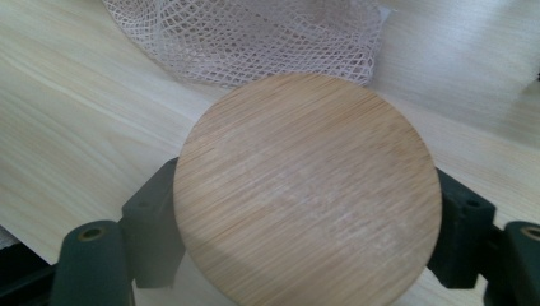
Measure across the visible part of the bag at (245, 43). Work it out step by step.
Physical size ~ 18.1 cm
Opposite edges: (136, 43), (377, 43)
Size in pixels = 377 - 136 = 241 px
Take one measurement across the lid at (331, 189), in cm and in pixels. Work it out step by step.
Physical size ~ 6.0 cm
Opposite edges: (173, 189), (440, 189)
Size in pixels = 440 - 173 = 267 px
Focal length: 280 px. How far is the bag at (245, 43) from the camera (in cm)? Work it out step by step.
Depth = focal length * physical size / size in pixels = 280 * 18.1 / 241 = 21.0 cm
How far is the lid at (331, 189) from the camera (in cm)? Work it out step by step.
Depth = focal length * physical size / size in pixels = 280 * 6.0 / 267 = 6.3 cm
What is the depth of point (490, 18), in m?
0.223
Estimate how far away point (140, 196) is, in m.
0.072
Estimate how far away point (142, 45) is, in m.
0.213
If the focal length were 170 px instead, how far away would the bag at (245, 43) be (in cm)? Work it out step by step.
Depth = focal length * physical size / size in pixels = 170 * 18.1 / 241 = 12.8 cm
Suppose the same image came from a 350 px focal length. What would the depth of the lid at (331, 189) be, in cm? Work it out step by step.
Depth = focal length * physical size / size in pixels = 350 * 6.0 / 267 = 7.9 cm
